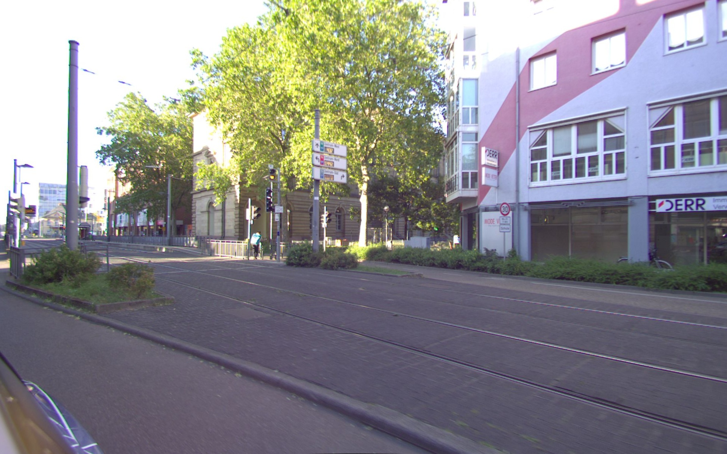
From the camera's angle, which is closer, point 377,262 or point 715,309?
point 715,309

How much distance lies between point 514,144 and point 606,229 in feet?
18.5

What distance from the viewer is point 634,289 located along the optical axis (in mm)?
12317

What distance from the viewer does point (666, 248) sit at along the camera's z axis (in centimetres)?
1843

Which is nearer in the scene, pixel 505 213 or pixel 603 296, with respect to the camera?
pixel 603 296

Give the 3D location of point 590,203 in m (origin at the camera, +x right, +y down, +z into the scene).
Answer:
(9.48, -0.87, 15.39)

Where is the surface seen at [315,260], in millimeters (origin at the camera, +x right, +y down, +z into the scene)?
(-1719, 1371, 15348)

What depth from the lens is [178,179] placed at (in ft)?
179

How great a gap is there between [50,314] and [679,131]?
18.9m

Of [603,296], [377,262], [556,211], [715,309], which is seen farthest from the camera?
[377,262]

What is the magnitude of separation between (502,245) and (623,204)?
546cm

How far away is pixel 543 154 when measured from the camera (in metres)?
18.7

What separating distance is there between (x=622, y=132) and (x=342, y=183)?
1122 cm

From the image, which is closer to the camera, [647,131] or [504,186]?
[647,131]

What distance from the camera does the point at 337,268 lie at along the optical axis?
1430 cm

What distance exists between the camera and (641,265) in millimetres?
13990

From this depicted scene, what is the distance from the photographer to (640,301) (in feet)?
34.0

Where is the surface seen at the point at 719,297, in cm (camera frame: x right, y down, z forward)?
(1042, 201, 1087)

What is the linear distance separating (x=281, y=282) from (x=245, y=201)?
88.2 feet

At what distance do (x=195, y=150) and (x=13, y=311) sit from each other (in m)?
41.6

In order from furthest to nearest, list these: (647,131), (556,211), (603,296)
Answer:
1. (556,211)
2. (647,131)
3. (603,296)

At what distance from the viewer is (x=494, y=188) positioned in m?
17.9

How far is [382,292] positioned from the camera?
33.1 feet
